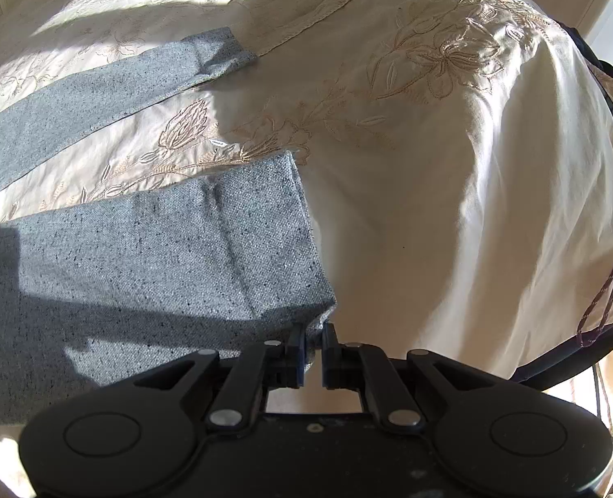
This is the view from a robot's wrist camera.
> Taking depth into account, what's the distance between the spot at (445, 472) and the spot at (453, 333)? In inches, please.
6.1 in
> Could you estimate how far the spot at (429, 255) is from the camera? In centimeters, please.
15.9 cm
